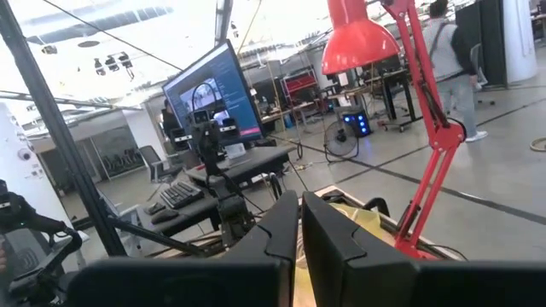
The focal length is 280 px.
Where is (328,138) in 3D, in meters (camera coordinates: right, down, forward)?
(0.963, -0.302, 5.024)

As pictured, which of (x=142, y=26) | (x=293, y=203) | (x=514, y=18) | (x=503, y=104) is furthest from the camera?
(x=514, y=18)

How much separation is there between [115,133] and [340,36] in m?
4.918

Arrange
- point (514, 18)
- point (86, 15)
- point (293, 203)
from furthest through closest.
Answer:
point (514, 18), point (86, 15), point (293, 203)

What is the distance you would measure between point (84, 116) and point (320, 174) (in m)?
3.798

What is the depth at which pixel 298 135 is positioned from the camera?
5570 millimetres

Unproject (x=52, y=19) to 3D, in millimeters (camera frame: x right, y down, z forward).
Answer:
(-2690, -1648, 3334)

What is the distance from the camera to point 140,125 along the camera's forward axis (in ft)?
15.155

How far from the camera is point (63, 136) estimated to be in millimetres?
728

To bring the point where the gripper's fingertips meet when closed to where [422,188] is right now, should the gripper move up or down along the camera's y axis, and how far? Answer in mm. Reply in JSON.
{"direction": "down", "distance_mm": 40}

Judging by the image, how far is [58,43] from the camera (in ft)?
11.845

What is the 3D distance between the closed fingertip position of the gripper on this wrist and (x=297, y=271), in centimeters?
59.0

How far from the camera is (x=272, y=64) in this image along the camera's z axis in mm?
5175

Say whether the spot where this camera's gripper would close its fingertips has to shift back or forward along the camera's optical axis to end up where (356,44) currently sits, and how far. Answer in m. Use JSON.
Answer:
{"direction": "forward", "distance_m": 0.289}

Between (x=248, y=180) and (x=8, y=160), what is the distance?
327.7 centimetres

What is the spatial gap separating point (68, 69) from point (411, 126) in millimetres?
5611

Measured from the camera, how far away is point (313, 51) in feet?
17.632

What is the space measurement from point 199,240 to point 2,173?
3.277 m

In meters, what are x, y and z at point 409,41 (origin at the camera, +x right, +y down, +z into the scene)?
(0.200, -0.170, 0.411)

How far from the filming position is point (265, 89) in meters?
5.271

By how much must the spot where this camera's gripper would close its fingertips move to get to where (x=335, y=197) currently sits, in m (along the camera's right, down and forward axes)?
(0.206, 0.131, 0.877)

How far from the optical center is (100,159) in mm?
4495

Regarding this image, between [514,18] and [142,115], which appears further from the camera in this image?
[514,18]

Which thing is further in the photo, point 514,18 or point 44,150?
point 514,18

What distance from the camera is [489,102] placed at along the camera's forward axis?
4943 millimetres

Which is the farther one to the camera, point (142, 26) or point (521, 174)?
point (142, 26)

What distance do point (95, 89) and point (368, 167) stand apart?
13.865 feet
